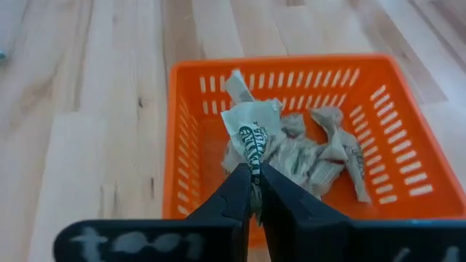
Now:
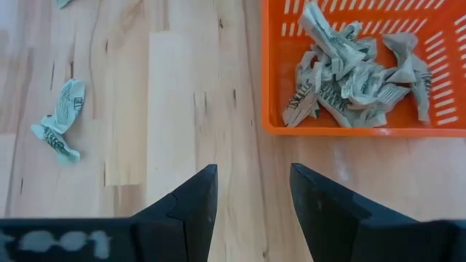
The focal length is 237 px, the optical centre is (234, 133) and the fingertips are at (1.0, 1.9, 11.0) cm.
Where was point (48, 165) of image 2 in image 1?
out of view
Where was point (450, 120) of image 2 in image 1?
[390, 199]
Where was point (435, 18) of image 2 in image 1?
[353, 93]
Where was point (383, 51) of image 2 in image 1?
[312, 126]
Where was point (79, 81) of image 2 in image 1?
out of view
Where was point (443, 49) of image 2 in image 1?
[366, 123]
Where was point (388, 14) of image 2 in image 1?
[308, 91]
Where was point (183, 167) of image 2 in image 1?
out of view
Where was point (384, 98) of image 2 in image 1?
[319, 177]
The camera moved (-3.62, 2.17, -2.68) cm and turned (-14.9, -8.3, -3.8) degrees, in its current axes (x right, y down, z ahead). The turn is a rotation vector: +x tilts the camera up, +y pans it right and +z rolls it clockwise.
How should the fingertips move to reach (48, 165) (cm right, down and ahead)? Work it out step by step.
In image 1: out of view, so can't triangulate
Depth ≈ 21.4 cm
Right of the camera ≈ -17.1 cm
Down from the camera ≈ 2.9 cm
From the fingertips = (right, down, depth) − fingertips = (-17.1, 2.9, 21.4) − (1.0, 1.9, 11.0) = (-18.1, 1.0, 10.4) cm
Would the fingertips close on that exact spot? no
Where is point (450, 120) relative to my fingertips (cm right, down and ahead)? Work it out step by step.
In image 1: (390, 199)
Lens distortion: small
With the camera's turn undone = (390, 199) rotated by (14.9, 8.3, 3.8) degrees = (433, 151)
Shift in y = 151 − 120 = 31 px
Pixels from centre = 151 − 133 = 18 px
Depth = (focal length × move down − pixels from centre × move ahead) ÷ shift = (237 × 2.17 − 18 × (-2.68)) ÷ 31 = (514.29 − (-48.24)) ÷ 31 = 562.53 ÷ 31 = 18.1 cm
Right of the camera ≈ 16.8 cm
Down from the camera ≈ -1.0 cm
From the fingertips = (right, down, depth) − fingertips = (16.8, -1.0, 18.1) − (1.0, 1.9, 11.0) = (15.8, -2.9, 7.1) cm
Would the fingertips close on that exact spot? no
